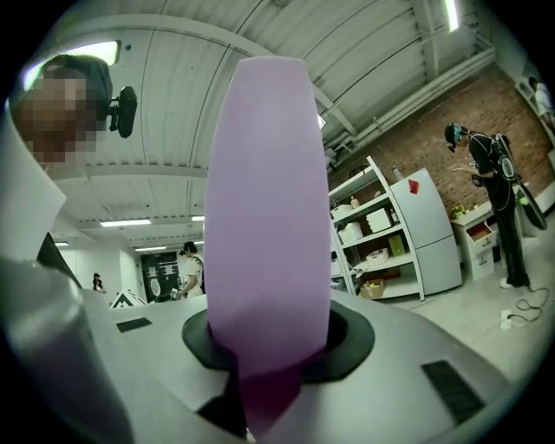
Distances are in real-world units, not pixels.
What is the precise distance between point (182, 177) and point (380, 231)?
3164 mm

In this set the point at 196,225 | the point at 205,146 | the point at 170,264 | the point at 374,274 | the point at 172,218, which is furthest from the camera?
the point at 170,264

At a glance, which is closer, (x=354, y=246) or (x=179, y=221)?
(x=354, y=246)

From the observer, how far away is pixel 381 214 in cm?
148.5

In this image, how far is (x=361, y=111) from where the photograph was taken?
65.10 inches

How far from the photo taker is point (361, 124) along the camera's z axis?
1.933 meters

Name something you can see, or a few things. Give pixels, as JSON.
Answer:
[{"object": "folder", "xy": [265, 217]}]

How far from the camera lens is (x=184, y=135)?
55.01 inches

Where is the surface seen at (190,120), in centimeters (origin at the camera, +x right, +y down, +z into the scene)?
(-113.3, -129.7, 123.8)

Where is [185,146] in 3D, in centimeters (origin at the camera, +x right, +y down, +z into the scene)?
(-140.3, -111.3, 156.2)

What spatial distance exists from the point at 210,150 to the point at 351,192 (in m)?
2.641

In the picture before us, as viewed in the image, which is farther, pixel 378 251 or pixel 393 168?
pixel 378 251

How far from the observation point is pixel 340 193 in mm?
2182

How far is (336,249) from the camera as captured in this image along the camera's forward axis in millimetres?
1980

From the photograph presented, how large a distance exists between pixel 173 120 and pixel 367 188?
10.523ft

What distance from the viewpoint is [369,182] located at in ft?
6.715

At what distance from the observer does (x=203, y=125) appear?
140.3 centimetres

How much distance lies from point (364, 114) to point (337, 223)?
2.088 meters
